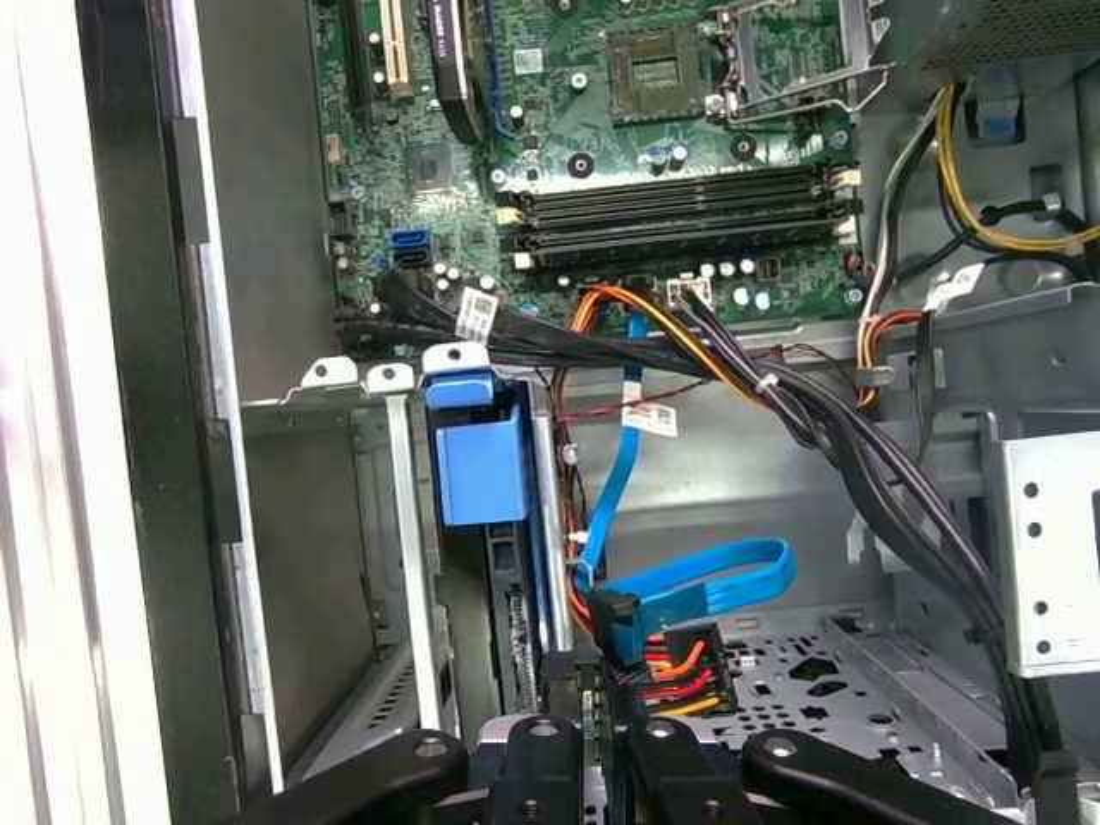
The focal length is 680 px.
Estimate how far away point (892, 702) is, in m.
0.249
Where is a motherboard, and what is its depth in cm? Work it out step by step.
Position in the image: (528, 153)
Endpoints: (323, 161), (853, 161)
Apparent span = 853 - 323 = 530 px
Actual span ~ 24.6 cm
Distance = focal length * actual span / apparent span = 680 * 24.6 / 530 = 31.6 cm
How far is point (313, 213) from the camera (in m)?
0.301
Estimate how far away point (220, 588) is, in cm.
17.1
